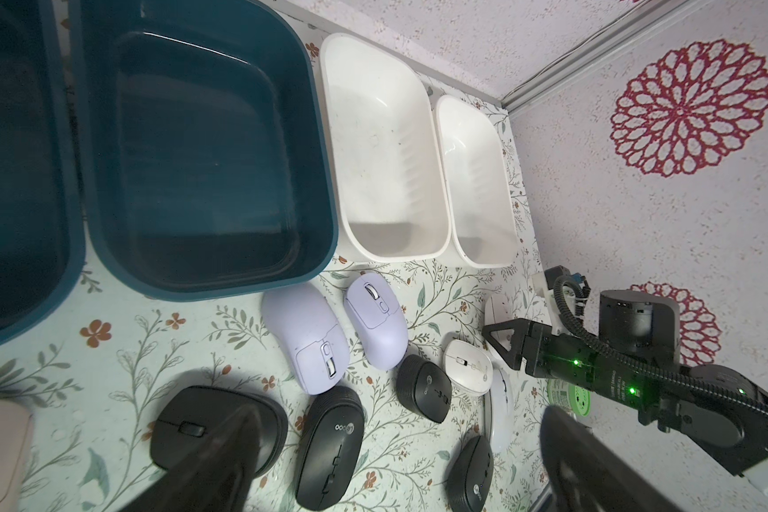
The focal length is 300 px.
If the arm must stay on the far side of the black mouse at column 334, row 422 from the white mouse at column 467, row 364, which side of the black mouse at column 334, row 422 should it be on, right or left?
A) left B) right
A) left
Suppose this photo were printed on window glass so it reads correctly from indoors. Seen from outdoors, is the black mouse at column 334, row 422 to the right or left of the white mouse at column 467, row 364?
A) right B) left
A) right
